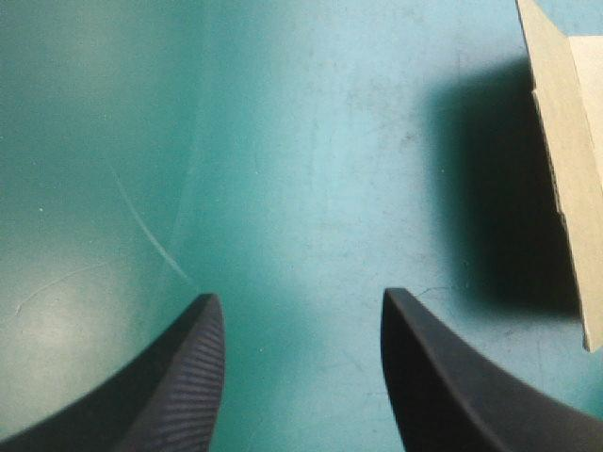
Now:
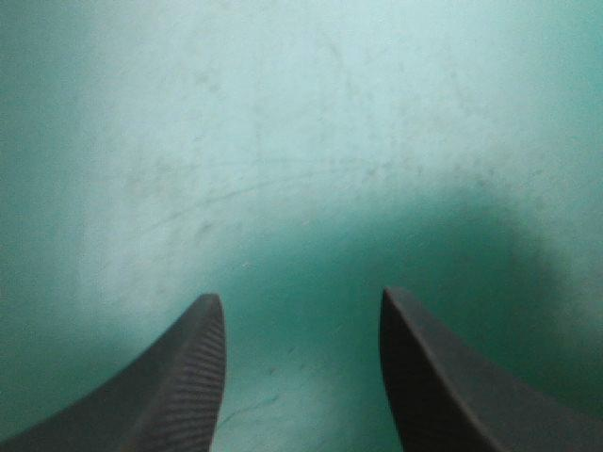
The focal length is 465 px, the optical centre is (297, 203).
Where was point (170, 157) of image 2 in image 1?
[375, 80]
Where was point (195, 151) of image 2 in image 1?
[397, 75]
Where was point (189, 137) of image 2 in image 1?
[393, 63]
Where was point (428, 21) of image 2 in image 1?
out of view
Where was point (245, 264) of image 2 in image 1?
[435, 177]
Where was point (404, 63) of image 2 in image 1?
out of view
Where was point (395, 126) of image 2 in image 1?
out of view
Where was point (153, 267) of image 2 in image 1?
[356, 171]
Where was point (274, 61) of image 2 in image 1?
out of view
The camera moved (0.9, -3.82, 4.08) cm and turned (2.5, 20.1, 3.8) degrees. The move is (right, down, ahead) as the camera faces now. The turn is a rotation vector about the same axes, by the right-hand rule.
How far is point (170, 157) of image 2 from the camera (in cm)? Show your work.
In image 1: (375, 80)
Lens distortion: small
Without the rotation = (375, 80) rotated by (-2.5, -20.1, -3.8) degrees = (203, 102)
Disparity in y = 102 - 157 = -55 px
Pixels from centre = 102 - 203 = -101 px
Depth = (focal length · move down - pixels from centre · move ahead) / disparity = (465 · (-3.82) - (-101) · 4.08) / (-55) = (-1776.3 - (-412.08)) / (-55) = -1364.22 / (-55) = 24.8 cm
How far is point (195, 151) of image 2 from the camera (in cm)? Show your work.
In image 1: (397, 75)
Lens distortion: small
Without the rotation = (397, 75) rotated by (-2.5, -20.1, -3.8) degrees = (224, 97)
Disparity in y = 97 - 151 = -54 px
Pixels from centre = 97 - 203 = -106 px
Depth = (focal length · move down - pixels from centre · move ahead) / disparity = (465 · (-3.82) - (-106) · 4.08) / (-54) = (-1776.3 - (-432.48)) / (-54) = -1343.82 / (-54) = 24.9 cm
